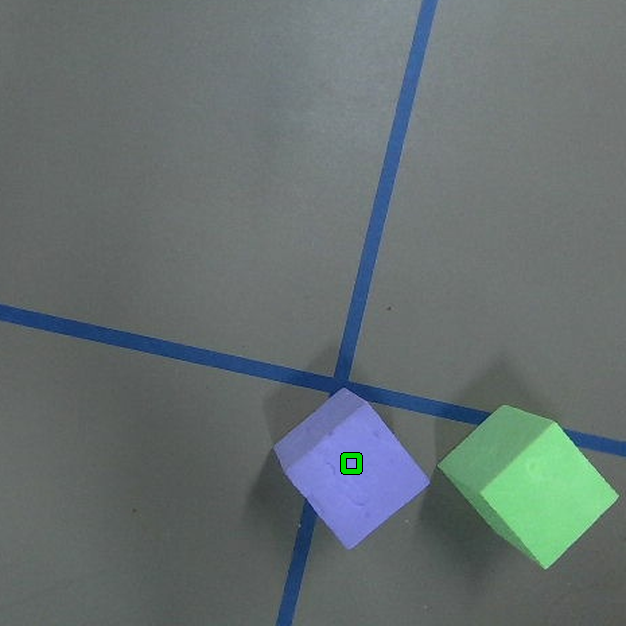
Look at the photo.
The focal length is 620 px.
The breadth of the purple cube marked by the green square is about 60 millimetres.
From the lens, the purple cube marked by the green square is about 343 millimetres away.
